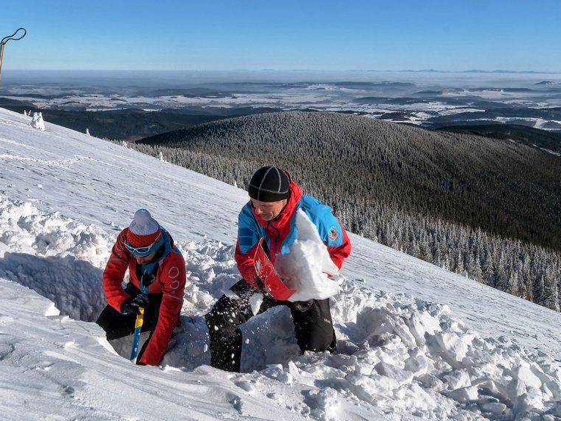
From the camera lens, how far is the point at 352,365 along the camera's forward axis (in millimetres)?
4726

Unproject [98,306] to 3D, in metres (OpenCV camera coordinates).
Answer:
(-2.54, 1.33, 6.43)

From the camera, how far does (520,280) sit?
69.3 metres

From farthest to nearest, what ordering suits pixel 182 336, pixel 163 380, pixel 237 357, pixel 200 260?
pixel 200 260 > pixel 182 336 > pixel 237 357 > pixel 163 380

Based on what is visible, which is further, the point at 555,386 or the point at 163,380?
the point at 555,386

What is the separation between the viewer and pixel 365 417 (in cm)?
386

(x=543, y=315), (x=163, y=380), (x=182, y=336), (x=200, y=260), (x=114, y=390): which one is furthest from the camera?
(x=543, y=315)

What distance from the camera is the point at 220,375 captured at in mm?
4153

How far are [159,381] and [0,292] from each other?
2.13m

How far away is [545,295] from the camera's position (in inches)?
2600

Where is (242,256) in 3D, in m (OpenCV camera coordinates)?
(-0.42, 0.50, 5.03)

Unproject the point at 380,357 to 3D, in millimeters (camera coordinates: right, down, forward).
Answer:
(1046, 1535, 4923)

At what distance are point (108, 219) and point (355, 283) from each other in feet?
16.7

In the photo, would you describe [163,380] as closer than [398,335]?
Yes

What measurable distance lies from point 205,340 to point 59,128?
31605 millimetres

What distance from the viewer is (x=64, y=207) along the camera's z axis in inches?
358

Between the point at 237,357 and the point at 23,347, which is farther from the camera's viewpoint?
the point at 237,357

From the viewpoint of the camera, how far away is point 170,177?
82.5 ft

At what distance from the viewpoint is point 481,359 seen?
208 inches

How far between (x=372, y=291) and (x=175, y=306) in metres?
4.31

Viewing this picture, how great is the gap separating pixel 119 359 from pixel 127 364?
0.15 meters

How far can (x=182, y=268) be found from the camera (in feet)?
17.5

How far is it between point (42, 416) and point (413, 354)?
3788 mm
